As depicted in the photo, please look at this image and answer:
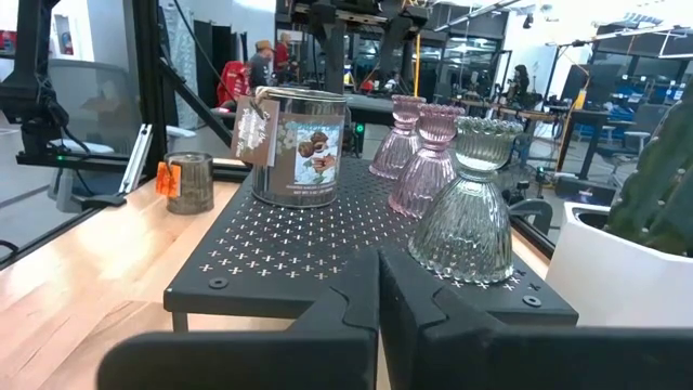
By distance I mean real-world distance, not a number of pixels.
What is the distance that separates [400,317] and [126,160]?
86.1cm

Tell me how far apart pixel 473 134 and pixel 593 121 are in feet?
15.85

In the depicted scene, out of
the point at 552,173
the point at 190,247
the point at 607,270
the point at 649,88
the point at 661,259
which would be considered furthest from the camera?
the point at 649,88

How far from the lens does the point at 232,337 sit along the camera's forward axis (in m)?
0.04

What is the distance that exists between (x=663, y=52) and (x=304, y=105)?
20.679 ft

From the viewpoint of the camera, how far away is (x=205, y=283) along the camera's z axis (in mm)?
176

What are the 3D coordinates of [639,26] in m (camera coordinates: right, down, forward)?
(3.877, -2.233, 4.559)

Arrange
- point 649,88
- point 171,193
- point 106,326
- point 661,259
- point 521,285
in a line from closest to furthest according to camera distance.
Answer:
point 521,285 → point 661,259 → point 106,326 → point 171,193 → point 649,88

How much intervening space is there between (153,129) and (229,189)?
0.653 feet

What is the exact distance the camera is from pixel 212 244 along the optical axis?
0.21 metres

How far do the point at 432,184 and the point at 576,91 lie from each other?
4.97 m

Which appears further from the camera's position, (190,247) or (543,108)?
(543,108)

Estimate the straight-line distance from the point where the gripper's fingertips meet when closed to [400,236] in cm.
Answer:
15.7

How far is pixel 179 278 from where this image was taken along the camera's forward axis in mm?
177

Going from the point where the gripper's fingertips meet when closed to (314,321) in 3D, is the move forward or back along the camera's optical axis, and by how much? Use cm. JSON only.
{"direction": "back", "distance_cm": 4.9}

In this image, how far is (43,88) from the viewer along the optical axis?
2.318 feet

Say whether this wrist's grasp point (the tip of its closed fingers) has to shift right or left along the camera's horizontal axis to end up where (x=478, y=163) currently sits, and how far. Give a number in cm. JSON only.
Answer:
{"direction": "right", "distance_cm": 6.8}

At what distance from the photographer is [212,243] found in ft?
0.71

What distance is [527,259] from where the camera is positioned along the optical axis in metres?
0.55

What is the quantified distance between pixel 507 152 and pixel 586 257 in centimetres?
18.1

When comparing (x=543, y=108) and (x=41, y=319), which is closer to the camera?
(x=41, y=319)

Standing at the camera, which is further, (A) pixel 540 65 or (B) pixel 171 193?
(A) pixel 540 65

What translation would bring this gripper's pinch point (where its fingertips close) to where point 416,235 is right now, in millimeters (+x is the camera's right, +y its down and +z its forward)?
(38, 7, 127)

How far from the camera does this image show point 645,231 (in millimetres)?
301

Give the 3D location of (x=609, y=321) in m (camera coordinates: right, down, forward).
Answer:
(0.231, 0.108, 0.302)

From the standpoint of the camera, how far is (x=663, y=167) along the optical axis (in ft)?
0.95

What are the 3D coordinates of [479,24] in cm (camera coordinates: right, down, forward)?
(203.2, -258.5, 522.1)
